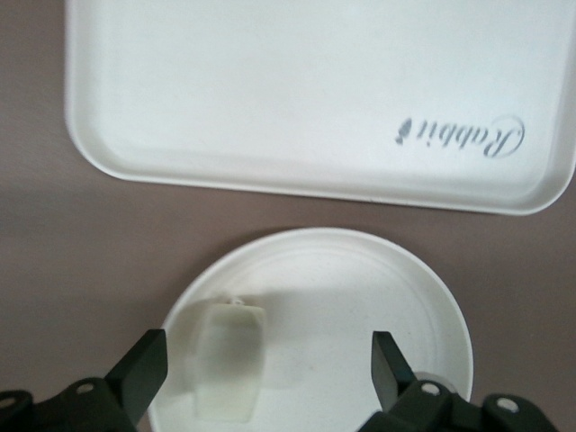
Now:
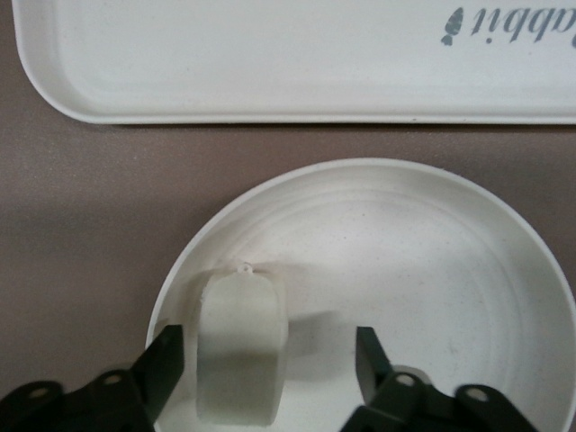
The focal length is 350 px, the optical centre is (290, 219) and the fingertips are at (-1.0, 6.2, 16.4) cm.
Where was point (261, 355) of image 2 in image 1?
[247, 368]
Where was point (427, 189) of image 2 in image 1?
[376, 250]
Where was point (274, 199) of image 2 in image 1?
[262, 250]
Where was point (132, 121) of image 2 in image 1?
[153, 180]
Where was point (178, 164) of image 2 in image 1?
[186, 214]
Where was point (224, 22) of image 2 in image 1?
[234, 109]
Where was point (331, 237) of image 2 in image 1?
[302, 278]
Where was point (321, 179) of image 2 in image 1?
[300, 239]
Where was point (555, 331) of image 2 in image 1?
[457, 358]
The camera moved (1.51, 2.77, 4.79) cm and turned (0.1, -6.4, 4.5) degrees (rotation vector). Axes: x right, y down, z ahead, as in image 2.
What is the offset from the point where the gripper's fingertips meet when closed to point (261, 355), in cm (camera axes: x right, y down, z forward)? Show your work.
In image 1: (247, 368)
Lens distortion: small
Without the rotation = (247, 368) rotated by (-0.1, 6.4, -4.5) degrees = (298, 369)
Parallax in x = 298 − 261 = 37 px
Pixels from centre = 298 − 290 = 8 px
Depth = (focal length × move right − pixels from centre × move ahead) / parallax = (350 × 1.51 − 8 × 4.79) / 37 = (528.5 − 38.32) / 37 = 490.18 / 37 = 13.2 cm
Right of the camera = (x − centre x) × depth / focal length = (261 − 290) × 13.2 / 350 = -1.1 cm
Down from the camera = (y − centre y) × depth / focal length = (355 − 219) × 13.2 / 350 = 5.1 cm
From the fingertips = (right, down, depth) − fingertips = (-1.1, 5.1, 13.2) − (-1.0, 6.2, 16.4) = (-0.1, -1.1, -3.2) cm
Is that point where the fingertips would close? maybe
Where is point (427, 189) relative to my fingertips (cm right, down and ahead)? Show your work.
In image 1: (376, 250)
Lens distortion: small
Without the rotation = (376, 250) rotated by (-0.1, 6.4, -4.5) degrees = (421, 243)
Parallax in y = 243 − 189 = 54 px
Pixels from centre = 243 − 219 = 24 px
Depth = (focal length × move down − pixels from centre × move ahead) / parallax = (350 × 2.77 − 24 × 4.79) / 54 = (969.5 − 114.96) / 54 = 854.54 / 54 = 15.8 cm
Right of the camera = (x − centre x) × depth / focal length = (427 − 290) × 15.8 / 350 = 6.2 cm
Down from the camera = (y − centre y) × depth / focal length = (189 − 219) × 15.8 / 350 = -1.4 cm
From the fingertips = (right, down, depth) − fingertips = (6.2, -1.4, 15.8) − (-1.0, 6.2, 16.4) = (7.2, -7.6, -0.6) cm
Is that point where the fingertips would close? no
